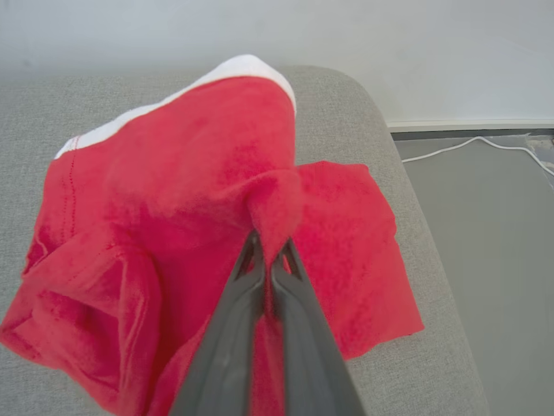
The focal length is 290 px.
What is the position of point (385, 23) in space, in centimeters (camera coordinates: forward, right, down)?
(41.1, 16.0, -27.2)

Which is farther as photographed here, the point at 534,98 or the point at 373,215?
the point at 534,98

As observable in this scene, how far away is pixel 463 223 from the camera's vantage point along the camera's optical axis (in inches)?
24.88

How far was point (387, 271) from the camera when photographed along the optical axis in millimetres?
237

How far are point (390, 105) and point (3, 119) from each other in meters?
0.609

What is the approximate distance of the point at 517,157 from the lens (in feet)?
2.415

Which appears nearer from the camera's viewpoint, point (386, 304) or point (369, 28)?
point (386, 304)

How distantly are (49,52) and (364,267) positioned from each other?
48.9 cm

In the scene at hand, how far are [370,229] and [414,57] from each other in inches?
15.42

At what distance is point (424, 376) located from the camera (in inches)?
9.30

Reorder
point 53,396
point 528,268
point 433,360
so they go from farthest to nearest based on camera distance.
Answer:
point 528,268, point 433,360, point 53,396

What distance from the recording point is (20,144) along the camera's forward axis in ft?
0.819

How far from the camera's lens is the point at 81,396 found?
18.4cm

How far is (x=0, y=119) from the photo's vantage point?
260 mm

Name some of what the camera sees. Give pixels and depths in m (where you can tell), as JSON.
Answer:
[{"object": "white cable", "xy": [478, 138]}, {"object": "grey floor", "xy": [504, 260], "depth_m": 0.609}]

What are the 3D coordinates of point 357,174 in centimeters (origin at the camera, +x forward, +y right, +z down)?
(27.2, 7.7, -3.2)

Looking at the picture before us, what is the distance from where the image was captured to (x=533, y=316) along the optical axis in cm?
56.9

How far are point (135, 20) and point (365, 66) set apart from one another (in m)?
0.356
